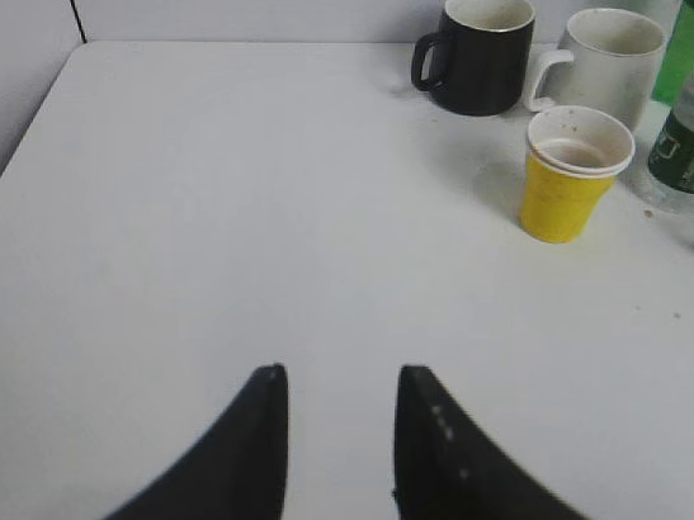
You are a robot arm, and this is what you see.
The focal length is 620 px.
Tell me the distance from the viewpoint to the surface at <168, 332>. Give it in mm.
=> 420 millimetres
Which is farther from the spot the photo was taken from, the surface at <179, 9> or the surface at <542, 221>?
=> the surface at <179, 9>
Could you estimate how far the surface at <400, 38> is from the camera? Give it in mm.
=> 679 millimetres
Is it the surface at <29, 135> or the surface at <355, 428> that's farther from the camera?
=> the surface at <29, 135>
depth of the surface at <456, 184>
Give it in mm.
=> 530 millimetres
